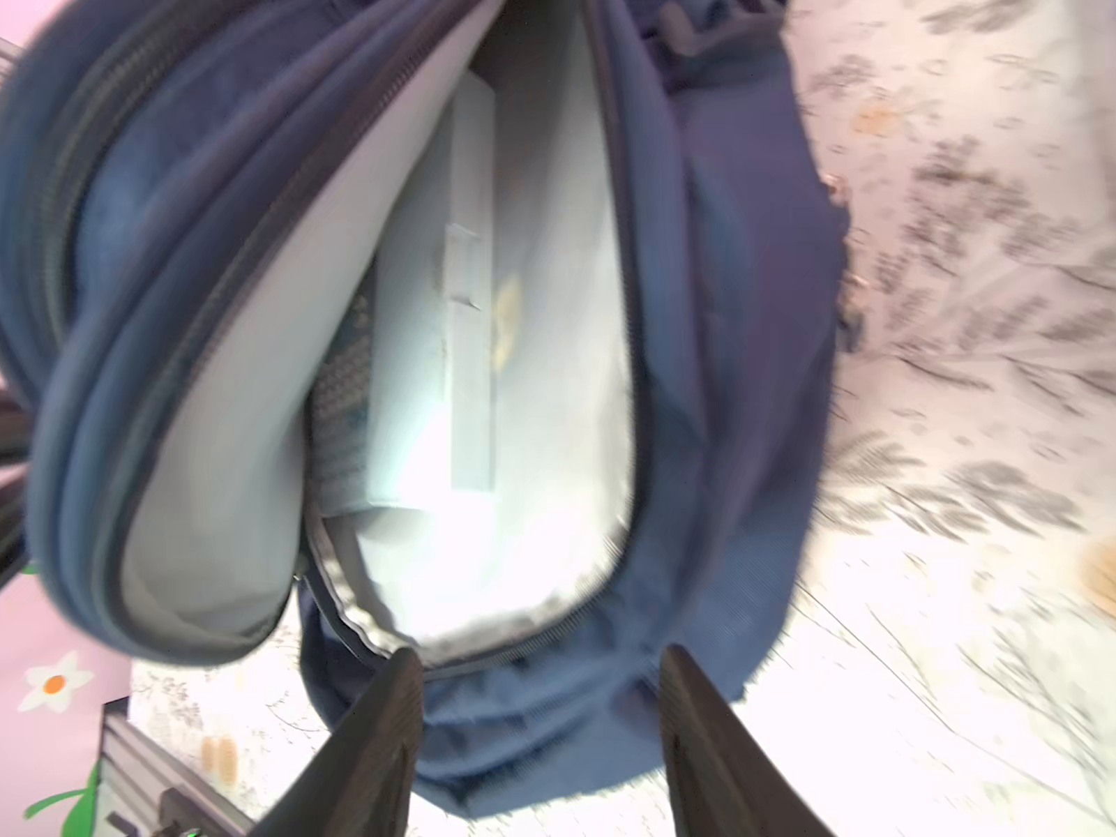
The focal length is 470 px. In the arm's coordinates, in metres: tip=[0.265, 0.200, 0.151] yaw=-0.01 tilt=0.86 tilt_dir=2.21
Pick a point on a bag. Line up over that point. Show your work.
Bag: pixel (228, 158)
Going straight down, the gripper lands at: (648, 614)
Gap right in the picture ≈ -0.040 m
Gap up in the picture ≈ 0.096 m
Picture right, in the arm's axes = (cos(yaw), sin(yaw)) = (cos(-0.01), sin(-0.01)) = (1.000, -0.010)
Picture up, in the arm's axes = (-sin(yaw), cos(yaw)) = (0.010, 1.000)
Move = gap right × picture right + gap up × picture up = -0.040 × (1.000, -0.010) + 0.096 × (0.010, 1.000) = (-0.039, 0.096) m
New position = tip + move = (0.265, 0.200) + (-0.039, 0.096) = (0.226, 0.296) m
Length of the move = √((-0.039)² + 0.096²) = 0.104 m
Lined up before moving (within 0.02 m)? 0.104 ≥ 0.02, so no
